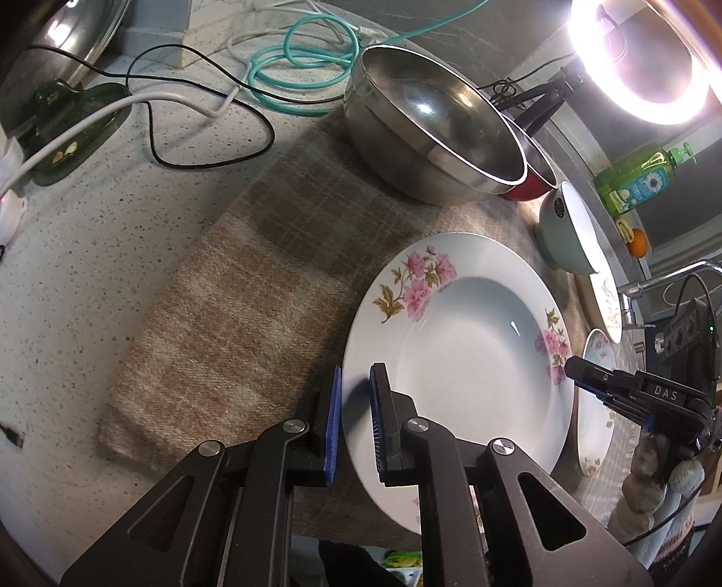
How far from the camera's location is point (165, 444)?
102 millimetres

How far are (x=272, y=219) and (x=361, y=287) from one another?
0.07 m

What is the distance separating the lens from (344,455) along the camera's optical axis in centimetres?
13.2

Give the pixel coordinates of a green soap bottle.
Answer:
(641,176)

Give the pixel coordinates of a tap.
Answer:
(668,280)

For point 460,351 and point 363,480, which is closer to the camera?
point 363,480

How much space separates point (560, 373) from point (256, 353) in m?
0.23

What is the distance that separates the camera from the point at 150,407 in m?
0.10

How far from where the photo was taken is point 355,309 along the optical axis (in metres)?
0.16

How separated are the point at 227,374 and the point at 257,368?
16 mm

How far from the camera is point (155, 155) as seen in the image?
155 mm

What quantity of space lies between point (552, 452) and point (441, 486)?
0.19 m

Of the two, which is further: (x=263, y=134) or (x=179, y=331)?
(x=263, y=134)

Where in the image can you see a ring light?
(641, 58)

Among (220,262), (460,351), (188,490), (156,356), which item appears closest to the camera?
(188,490)

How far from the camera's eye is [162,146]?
0.532 ft

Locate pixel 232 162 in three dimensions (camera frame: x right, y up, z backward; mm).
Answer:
(-95, 106, -180)

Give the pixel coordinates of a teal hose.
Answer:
(297,58)

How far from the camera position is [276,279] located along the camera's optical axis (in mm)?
146

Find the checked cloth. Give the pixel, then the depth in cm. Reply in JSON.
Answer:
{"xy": [253, 316], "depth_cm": 13.6}

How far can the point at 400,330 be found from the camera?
0.474ft

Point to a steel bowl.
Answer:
[432, 130]

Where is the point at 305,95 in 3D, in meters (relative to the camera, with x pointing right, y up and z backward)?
(-0.054, 0.217, -0.233)
